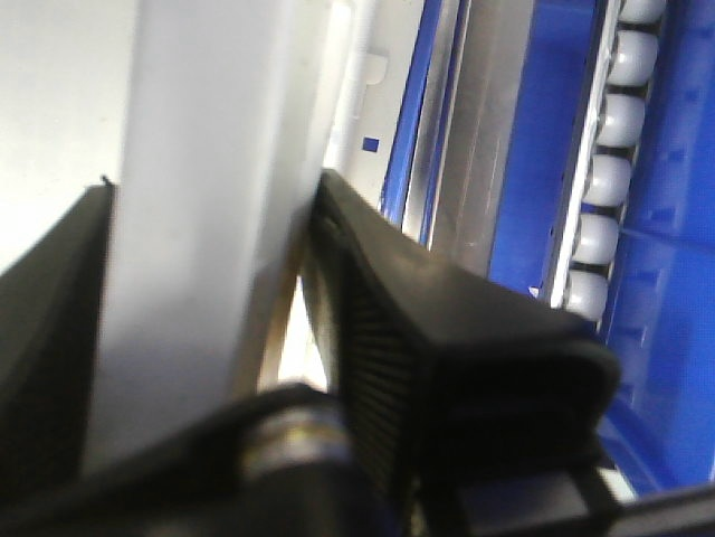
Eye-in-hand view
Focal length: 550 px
Report the depth value at the white wall at column 50, row 95. (in centimetres) Answer in a sentence.
The picture puts the white wall at column 50, row 95 at a depth of 26.8cm.
i need the depth for the spot at column 295, row 76
(in centimetres) Answer in a sentence.
By my estimate, the spot at column 295, row 76 is 8.4cm from the camera.
Depth check: which is nearer the camera, the spot at column 247, row 101 or the spot at column 82, row 148? Answer in a sentence.
In the comparison between the spot at column 247, row 101 and the spot at column 82, row 148, the closer to the camera is the spot at column 247, row 101.
